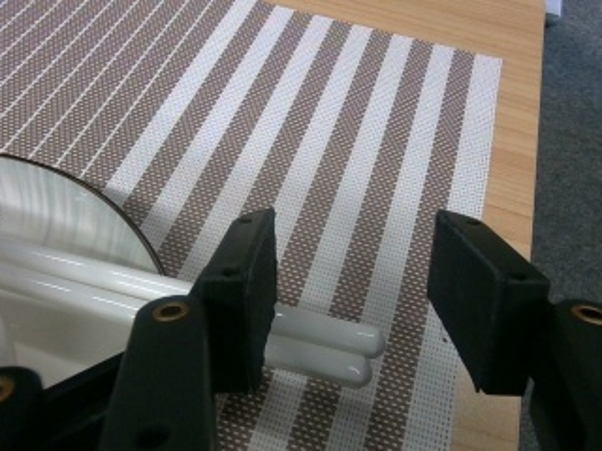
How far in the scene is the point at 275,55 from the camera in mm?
209

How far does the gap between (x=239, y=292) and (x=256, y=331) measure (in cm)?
1.1

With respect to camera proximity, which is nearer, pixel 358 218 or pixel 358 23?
pixel 358 218

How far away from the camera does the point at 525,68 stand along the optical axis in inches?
8.30

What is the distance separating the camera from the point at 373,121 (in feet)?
0.621

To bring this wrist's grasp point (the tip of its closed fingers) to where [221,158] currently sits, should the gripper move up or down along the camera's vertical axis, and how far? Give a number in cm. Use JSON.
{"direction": "up", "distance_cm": 3.5}

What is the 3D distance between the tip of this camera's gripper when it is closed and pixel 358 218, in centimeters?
5.4

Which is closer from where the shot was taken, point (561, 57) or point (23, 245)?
point (23, 245)

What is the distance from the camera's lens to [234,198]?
168 mm

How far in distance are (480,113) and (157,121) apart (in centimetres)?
15.2

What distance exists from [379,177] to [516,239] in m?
0.061

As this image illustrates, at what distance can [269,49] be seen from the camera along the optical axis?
211 mm

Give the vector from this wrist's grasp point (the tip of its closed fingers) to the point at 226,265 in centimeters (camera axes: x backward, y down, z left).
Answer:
(3.6, 0.1, 2.6)

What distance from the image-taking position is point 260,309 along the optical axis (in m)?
0.083

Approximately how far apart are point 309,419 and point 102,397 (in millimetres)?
79

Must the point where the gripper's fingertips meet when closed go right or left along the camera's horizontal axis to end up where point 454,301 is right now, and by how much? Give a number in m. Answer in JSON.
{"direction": "right", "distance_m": 0.021}

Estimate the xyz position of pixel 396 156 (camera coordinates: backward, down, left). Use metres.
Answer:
(-0.180, -0.030, -0.042)

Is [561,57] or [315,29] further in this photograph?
[561,57]

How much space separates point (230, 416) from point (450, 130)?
15.1 cm

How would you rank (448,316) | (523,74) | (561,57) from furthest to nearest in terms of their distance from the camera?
(561,57)
(523,74)
(448,316)

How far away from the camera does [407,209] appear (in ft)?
0.547

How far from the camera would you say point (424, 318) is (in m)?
0.145

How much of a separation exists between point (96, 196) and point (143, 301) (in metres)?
0.051

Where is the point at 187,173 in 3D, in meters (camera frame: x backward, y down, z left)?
(-0.173, -0.022, 0.048)

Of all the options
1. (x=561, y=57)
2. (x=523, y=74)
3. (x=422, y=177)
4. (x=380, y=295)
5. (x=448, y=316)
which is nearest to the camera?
(x=448, y=316)

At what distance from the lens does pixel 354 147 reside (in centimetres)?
18.2

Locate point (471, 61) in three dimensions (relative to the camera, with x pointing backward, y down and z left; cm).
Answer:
(-21.2, -8.7, -9.0)
